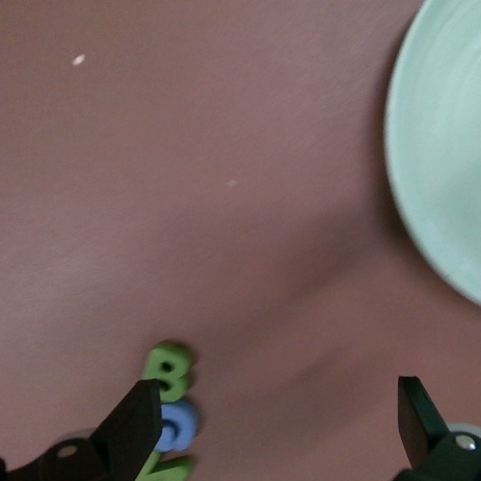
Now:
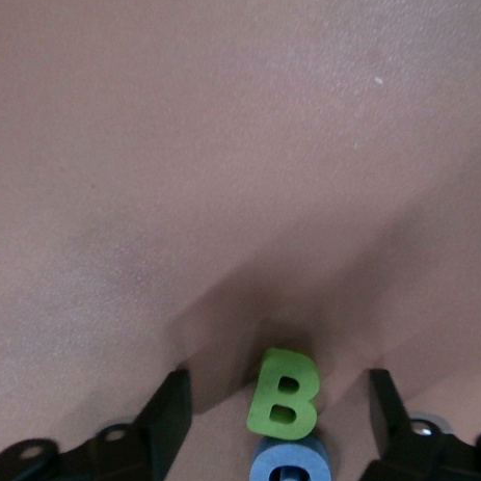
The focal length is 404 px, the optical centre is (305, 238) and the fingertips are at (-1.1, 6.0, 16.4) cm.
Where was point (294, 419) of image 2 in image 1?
[169, 388]
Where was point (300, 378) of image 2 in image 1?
[174, 363]
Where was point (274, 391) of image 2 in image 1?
[156, 371]
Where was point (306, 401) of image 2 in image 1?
[177, 378]
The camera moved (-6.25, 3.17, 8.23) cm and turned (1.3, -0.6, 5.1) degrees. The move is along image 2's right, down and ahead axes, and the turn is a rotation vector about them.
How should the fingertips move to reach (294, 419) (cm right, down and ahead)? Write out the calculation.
Match in image 1: (169, 388)
Lens distortion: small
Corrected for the turn = (169, 388) rotated by (-1.3, 0.6, -5.1) degrees = (187, 409)
Disparity in x = 187 - 294 = -107 px
Pixels from centre = 187 - 305 = -118 px
Depth = (focal length × move right - pixels from centre × move ahead) / disparity = (404 × (-6.25) - (-118) × 8.23) / (-107) = (-2525 - (-971.14)) / (-107) = -1553.86 / (-107) = 14.5 cm
Right of the camera = (x - centre x) × depth / focal length = (294 - 305) × 14.5 / 404 = -0.4 cm
Down from the camera = (y - centre y) × depth / focal length = (419 - 238) × 14.5 / 404 = 6.5 cm
From the fingertips = (right, down, depth) - fingertips = (-0.4, 6.5, 14.5) - (-1.1, 6.0, 16.4) = (0.7, 0.5, -1.9) cm
Would closing now pinch that exact spot? yes
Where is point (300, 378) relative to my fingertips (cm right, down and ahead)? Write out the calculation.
Match in image 1: (174, 363)
Lens distortion: small
Corrected for the turn = (174, 363) rotated by (-1.3, 0.6, -5.1) degrees = (190, 384)
Disparity in x = 190 - 300 = -110 px
Pixels from centre = 190 - 305 = -115 px
Depth = (focal length × move right - pixels from centre × move ahead) / disparity = (404 × (-6.25) - (-115) × 8.23) / (-110) = (-2525 - (-946.45)) / (-110) = -1578.55 / (-110) = 14.4 cm
Right of the camera = (x - centre x) × depth / focal length = (300 - 305) × 14.4 / 404 = -0.2 cm
Down from the camera = (y - centre y) × depth / focal length = (378 - 238) × 14.4 / 404 = 5.0 cm
From the fingertips = (right, down, depth) - fingertips = (-0.2, 5.0, 14.4) - (-1.1, 6.0, 16.4) = (0.9, -1.0, -2.0) cm
Would closing now pinch that exact spot? maybe
